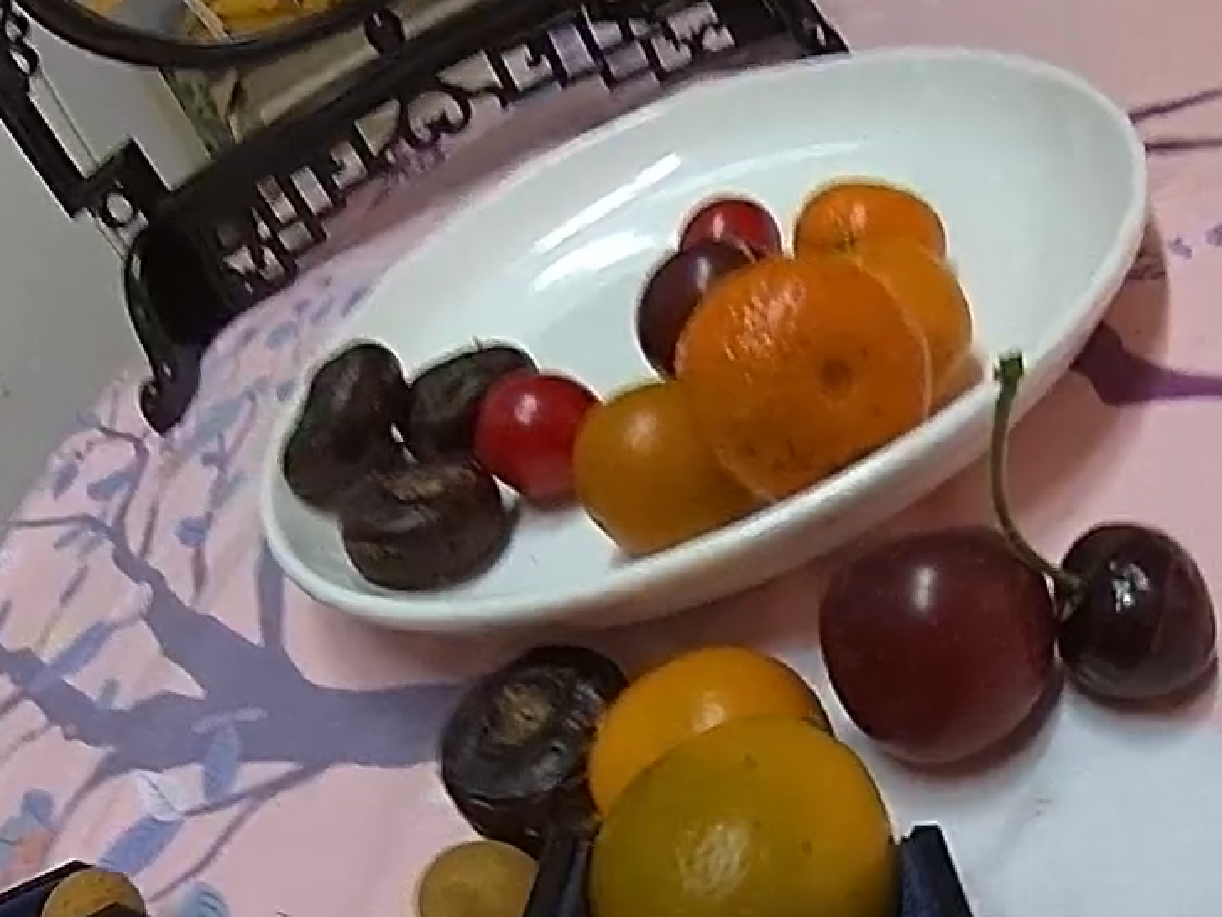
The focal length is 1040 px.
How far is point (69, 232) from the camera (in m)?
1.147
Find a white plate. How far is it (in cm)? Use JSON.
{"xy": [1023, 157], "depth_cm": 26.8}
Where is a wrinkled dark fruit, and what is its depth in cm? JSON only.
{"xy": [417, 528], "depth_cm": 22.9}
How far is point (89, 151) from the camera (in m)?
1.141
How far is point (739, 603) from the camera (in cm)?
21.3
